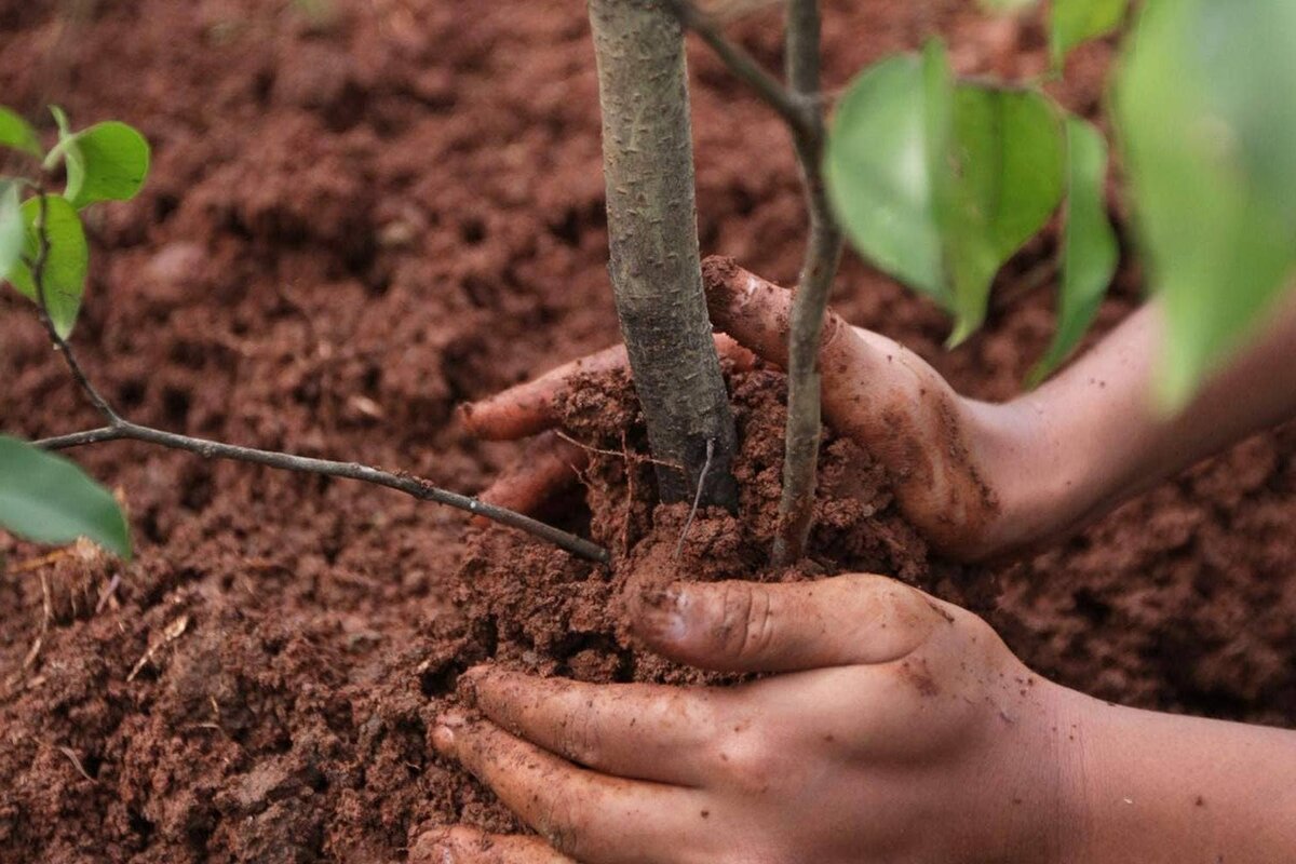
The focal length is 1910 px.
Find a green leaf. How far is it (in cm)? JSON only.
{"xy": [942, 176], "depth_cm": 41.9}
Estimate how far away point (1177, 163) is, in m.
0.360
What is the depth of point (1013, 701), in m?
0.625
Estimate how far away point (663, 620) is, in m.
0.577
